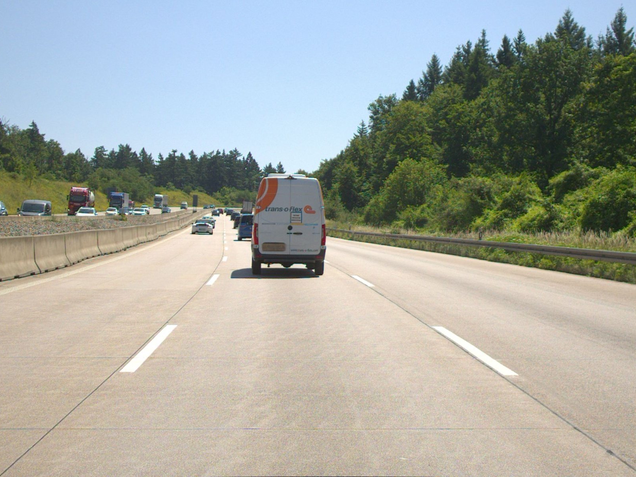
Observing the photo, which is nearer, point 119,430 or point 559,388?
point 119,430

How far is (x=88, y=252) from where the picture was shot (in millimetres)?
46302

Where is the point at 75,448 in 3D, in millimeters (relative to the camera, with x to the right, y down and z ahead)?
(-1610, 1389, 9054)

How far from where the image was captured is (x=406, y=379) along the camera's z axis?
13.0 m

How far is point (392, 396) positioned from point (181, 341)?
544 centimetres

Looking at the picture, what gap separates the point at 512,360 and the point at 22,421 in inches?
258

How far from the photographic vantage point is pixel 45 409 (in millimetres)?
10846

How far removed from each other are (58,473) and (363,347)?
28.1 feet

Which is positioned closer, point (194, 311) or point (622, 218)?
point (194, 311)

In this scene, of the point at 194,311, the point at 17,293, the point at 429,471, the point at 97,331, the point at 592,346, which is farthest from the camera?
the point at 17,293

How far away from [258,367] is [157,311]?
824cm

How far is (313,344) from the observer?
16.6m

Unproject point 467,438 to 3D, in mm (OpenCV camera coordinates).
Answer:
(1050, 1393, 9553)

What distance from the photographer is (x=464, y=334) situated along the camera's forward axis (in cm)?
1836

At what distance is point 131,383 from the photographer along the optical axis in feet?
41.4

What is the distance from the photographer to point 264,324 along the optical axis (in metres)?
19.6

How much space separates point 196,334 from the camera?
17757 mm

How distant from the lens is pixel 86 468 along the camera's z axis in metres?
8.34

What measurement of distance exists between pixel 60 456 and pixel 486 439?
2962mm

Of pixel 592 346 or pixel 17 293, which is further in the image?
pixel 17 293

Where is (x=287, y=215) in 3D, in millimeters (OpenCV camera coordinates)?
(-779, -588, 34490)

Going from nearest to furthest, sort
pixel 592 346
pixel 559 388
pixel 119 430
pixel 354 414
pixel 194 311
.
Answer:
pixel 119 430 < pixel 354 414 < pixel 559 388 < pixel 592 346 < pixel 194 311

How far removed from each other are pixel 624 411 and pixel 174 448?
155 inches
